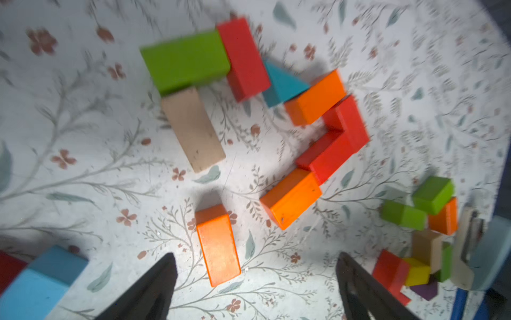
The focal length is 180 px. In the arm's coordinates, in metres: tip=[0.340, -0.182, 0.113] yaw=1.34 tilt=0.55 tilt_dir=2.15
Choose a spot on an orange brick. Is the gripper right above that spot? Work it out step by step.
Orange brick: at (218, 243)
Where the gripper would land: (224, 213)
Offset right in the image ≈ -0.005 m
Offset up in the image ≈ -0.025 m
Image right, in the arm's axes = (cos(yaw), sin(yaw)) = (cos(1.34), sin(1.34)) = (0.229, 0.973)
Image up, in the arm's axes = (-sin(yaw), cos(yaw)) = (-0.973, 0.229)
Move = offset right × image right + offset up × image up = -0.005 × (0.229, 0.973) + (-0.025) × (-0.973, 0.229) = (0.023, -0.011) m
New position = tip + move = (0.340, -0.182) + (0.023, -0.011) = (0.363, -0.193) m
Length of the move = √(0.023² + (-0.011)²) = 0.025 m
Lined up (within 0.02 m)? 0.025 ≥ 0.02, so no
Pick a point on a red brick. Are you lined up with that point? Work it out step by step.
Red brick: at (243, 58)
Where the gripper would land: (224, 213)
Offset right in the image ≈ 0.018 m
Offset up in the image ≈ 0.126 m
Image right, in the arm's axes = (cos(yaw), sin(yaw)) = (cos(1.34), sin(1.34)) = (0.229, 0.973)
Image up, in the arm's axes = (-sin(yaw), cos(yaw)) = (-0.973, 0.229)
Move = offset right × image right + offset up × image up = 0.018 × (0.229, 0.973) + 0.126 × (-0.973, 0.229) = (-0.118, 0.046) m
New position = tip + move = (0.340, -0.182) + (-0.118, 0.046) = (0.222, -0.136) m
Length of the move = √((-0.118)² + 0.046²) = 0.127 m
Lined up (within 0.02 m)? 0.127 ≥ 0.02, so no
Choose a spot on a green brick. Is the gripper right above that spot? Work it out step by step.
Green brick: at (185, 60)
Where the gripper would land: (224, 213)
Offset right in the image ≈ -0.029 m
Offset up in the image ≈ 0.118 m
Image right, in the arm's axes = (cos(yaw), sin(yaw)) = (cos(1.34), sin(1.34)) = (0.229, 0.973)
Image up, in the arm's axes = (-sin(yaw), cos(yaw)) = (-0.973, 0.229)
Move = offset right × image right + offset up × image up = -0.029 × (0.229, 0.973) + 0.118 × (-0.973, 0.229) = (-0.121, -0.001) m
New position = tip + move = (0.340, -0.182) + (-0.121, -0.001) = (0.219, -0.183) m
Length of the move = √((-0.121)² + (-0.001)²) = 0.121 m
Lined up (within 0.02 m)? 0.121 ≥ 0.02, so no
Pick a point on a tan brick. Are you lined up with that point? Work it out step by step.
Tan brick: at (193, 127)
Where the gripper would land: (224, 213)
Offset right in the image ≈ -0.024 m
Offset up in the image ≈ 0.070 m
Image right, in the arm's axes = (cos(yaw), sin(yaw)) = (cos(1.34), sin(1.34)) = (0.229, 0.973)
Image up, in the arm's axes = (-sin(yaw), cos(yaw)) = (-0.973, 0.229)
Move = offset right × image right + offset up × image up = -0.024 × (0.229, 0.973) + 0.070 × (-0.973, 0.229) = (-0.074, -0.007) m
New position = tip + move = (0.340, -0.182) + (-0.074, -0.007) = (0.266, -0.189) m
Length of the move = √((-0.074)² + (-0.007)²) = 0.074 m
Lined up (within 0.02 m)? 0.074 ≥ 0.02, so no
